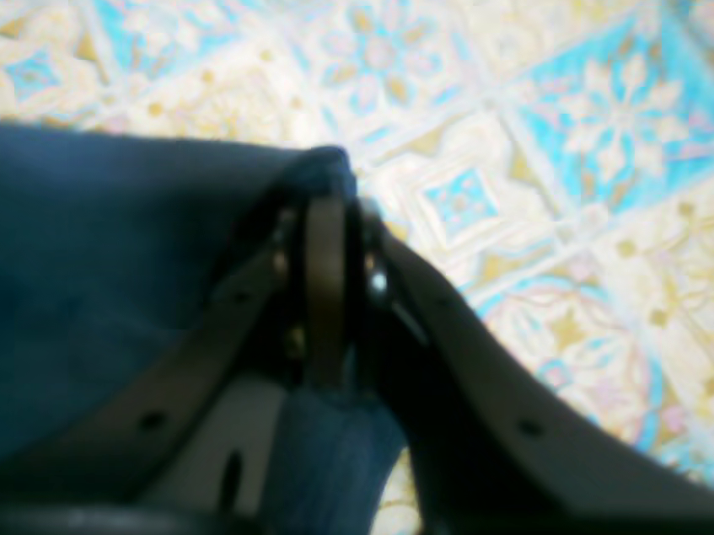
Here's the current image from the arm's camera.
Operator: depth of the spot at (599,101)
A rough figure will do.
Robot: 227 mm
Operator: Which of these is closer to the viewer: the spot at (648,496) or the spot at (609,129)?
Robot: the spot at (648,496)
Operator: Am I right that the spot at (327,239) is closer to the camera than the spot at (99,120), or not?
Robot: yes
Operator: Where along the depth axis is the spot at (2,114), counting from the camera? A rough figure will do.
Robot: 242 mm
